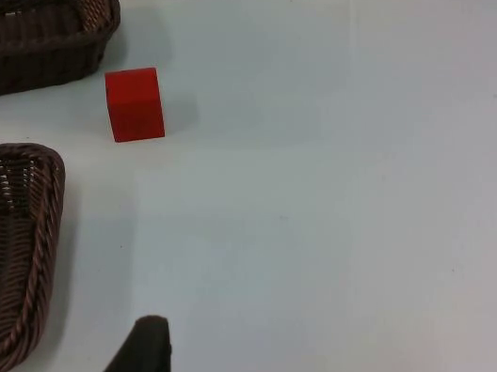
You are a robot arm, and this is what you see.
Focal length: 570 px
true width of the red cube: 47 millimeters.
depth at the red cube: 533 millimeters.
